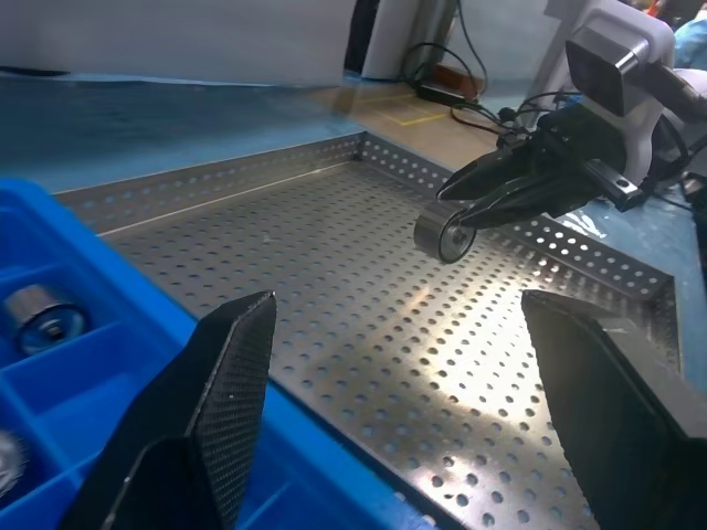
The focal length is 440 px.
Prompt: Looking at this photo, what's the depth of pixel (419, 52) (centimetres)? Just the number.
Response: 111.0

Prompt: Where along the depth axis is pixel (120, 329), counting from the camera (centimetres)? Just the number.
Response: 20.3

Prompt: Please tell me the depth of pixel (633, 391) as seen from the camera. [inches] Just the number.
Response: 2.6

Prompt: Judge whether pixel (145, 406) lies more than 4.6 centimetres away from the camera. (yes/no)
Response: yes

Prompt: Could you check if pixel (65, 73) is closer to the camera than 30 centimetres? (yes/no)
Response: no

